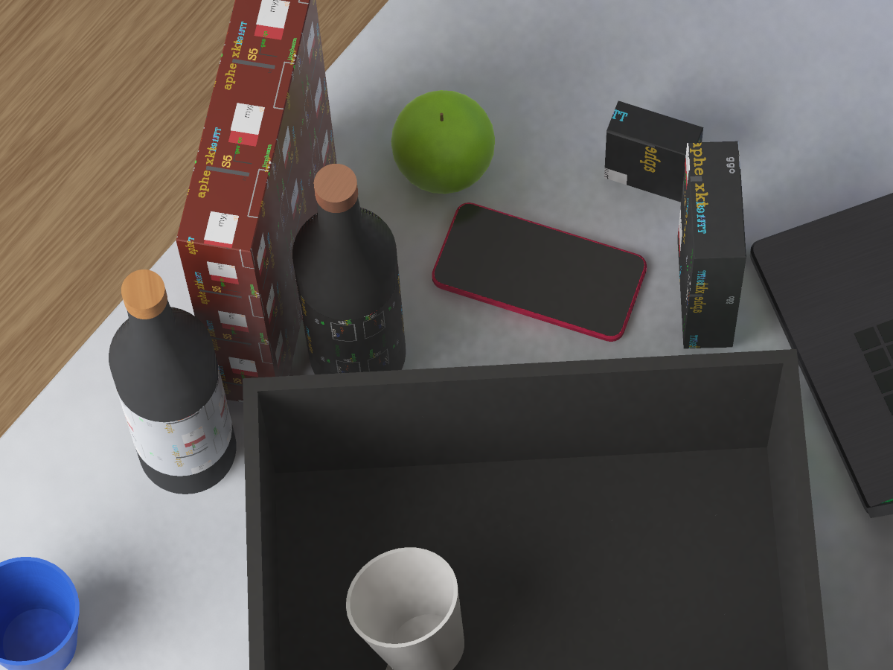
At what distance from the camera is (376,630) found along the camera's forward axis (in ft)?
7.520

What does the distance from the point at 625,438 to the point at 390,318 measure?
204 mm

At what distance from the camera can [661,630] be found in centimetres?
234.0

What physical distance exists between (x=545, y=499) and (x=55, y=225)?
1.166m

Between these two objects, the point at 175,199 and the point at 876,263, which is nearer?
the point at 876,263

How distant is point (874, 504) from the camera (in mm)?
2366

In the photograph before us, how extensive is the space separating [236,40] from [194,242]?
16.0 cm

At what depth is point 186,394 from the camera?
2.225 meters

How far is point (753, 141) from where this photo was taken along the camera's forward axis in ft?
8.212

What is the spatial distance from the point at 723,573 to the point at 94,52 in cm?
137.7

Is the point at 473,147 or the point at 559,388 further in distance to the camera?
the point at 473,147

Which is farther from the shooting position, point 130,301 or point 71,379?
point 71,379

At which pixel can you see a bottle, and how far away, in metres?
(348,281), 2.241 metres

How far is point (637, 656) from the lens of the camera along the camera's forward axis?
91.82 inches

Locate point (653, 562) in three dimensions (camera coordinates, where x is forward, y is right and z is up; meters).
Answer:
(2.361, 0.157, -0.172)

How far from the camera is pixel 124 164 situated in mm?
3435

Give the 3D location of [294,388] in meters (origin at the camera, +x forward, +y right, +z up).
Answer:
(2.244, -0.110, -0.039)

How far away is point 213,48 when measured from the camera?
348.9cm
